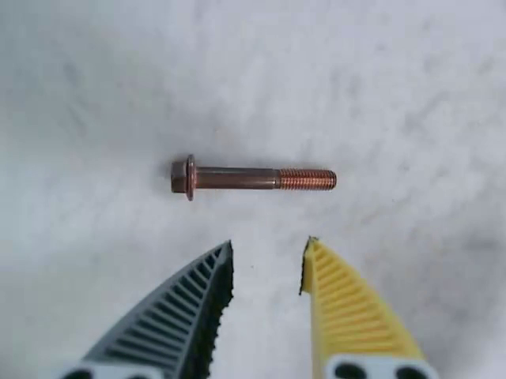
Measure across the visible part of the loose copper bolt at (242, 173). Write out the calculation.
Physical size ≈ 7.0 cm
Edges: (171, 179), (313, 168)
Size in pixels = √((313 − 171)² + (179 − 168)²) = 142 px
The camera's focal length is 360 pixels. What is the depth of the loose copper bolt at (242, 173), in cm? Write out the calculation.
Depth = focal length × physical size / size in pixels = 360 × 7.0 / 142 = 17.7 cm
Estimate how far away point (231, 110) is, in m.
0.172
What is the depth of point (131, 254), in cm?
17.8
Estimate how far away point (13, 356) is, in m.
0.178
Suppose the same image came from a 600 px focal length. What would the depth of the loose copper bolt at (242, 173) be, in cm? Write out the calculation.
Depth = focal length × physical size / size in pixels = 600 × 7.0 / 142 = 29.6 cm
